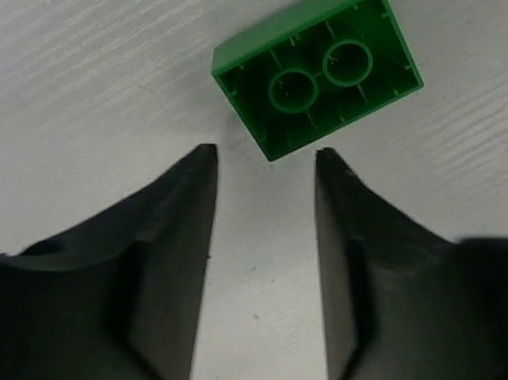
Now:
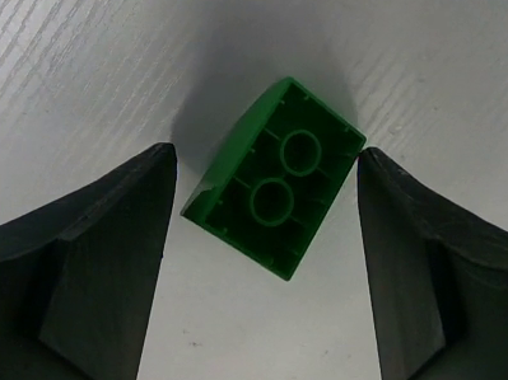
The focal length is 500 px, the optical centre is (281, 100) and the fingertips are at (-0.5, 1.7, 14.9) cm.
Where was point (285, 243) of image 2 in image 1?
[288, 133]
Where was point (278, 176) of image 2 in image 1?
[311, 72]
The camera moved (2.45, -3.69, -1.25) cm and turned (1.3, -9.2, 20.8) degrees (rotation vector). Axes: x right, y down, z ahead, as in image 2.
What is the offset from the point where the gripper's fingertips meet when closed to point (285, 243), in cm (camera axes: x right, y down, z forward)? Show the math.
In image 1: (288, 133)
Lens distortion: small
Corrected for the turn = (288, 133) rotated by (-1.3, 9.2, -20.8) degrees = (381, 125)
Parallax in y = 125 − 243 = -118 px
Pixels from centre = 125 − 100 = 25 px
Depth = (focal length × move down − pixels from centre × move ahead) / parallax = (500 × (-3.69) − 25 × (-1.25)) / (-118) = (-1845 − (-31.25)) / (-118) = -1813.75 / (-118) = 15.4 cm
Right of the camera = (x − centre x) × depth / focal length = (285 − 281) × 15.4 / 500 = 0.1 cm
Down from the camera = (y − centre y) × depth / focal length = (243 − 100) × 15.4 / 500 = 4.4 cm
Offset = (right, down, depth) − fingertips = (0.1, 4.4, 15.4) − (-0.5, 1.7, 14.9) = (0.6, 2.7, 0.5) cm
Between the fingers? no
